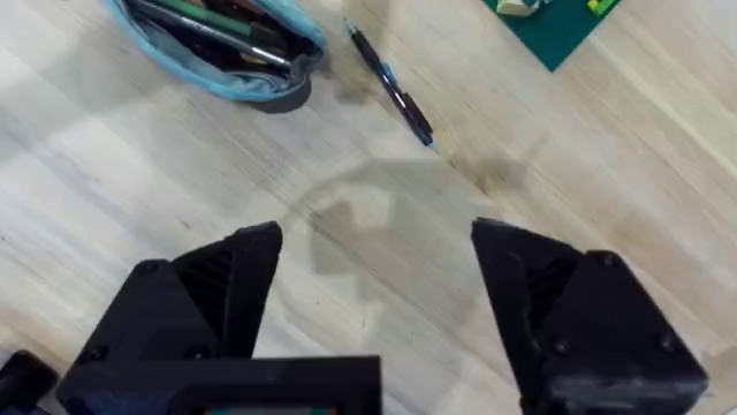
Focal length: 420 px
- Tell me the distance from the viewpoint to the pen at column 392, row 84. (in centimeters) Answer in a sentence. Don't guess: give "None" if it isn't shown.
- From the viewpoint of this photo, the pen at column 392, row 84 is 40.7 centimeters away.
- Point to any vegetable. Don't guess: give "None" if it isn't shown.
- None
